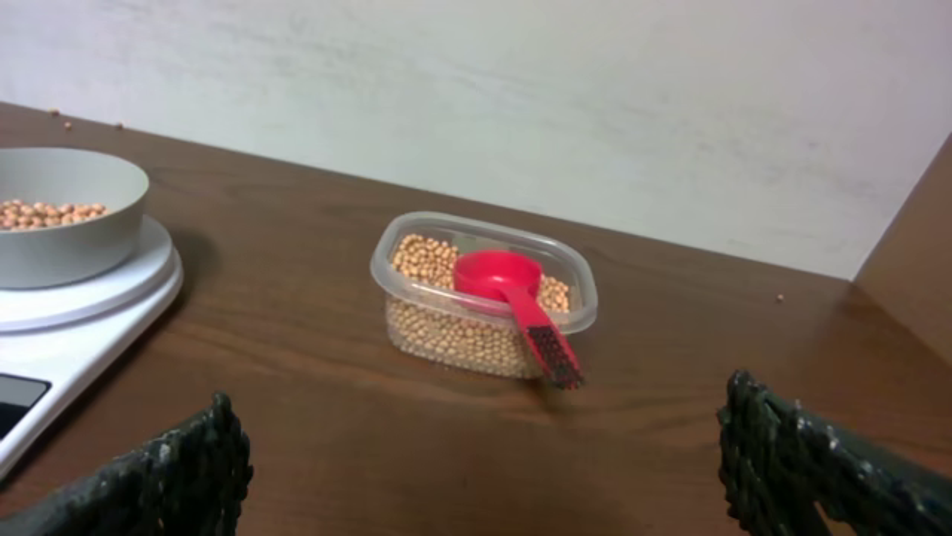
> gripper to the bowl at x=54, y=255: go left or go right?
The bowl at x=54, y=255 is positioned to the gripper's left.
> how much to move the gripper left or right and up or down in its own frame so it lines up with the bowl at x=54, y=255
Move 0.233 metres left and 0.034 metres down.
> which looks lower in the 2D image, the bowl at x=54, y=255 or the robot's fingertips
In the 2D image, the robot's fingertips appear lower than the bowl at x=54, y=255.
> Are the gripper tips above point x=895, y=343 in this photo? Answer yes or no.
No.
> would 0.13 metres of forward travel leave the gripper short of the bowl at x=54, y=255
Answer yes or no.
Yes.
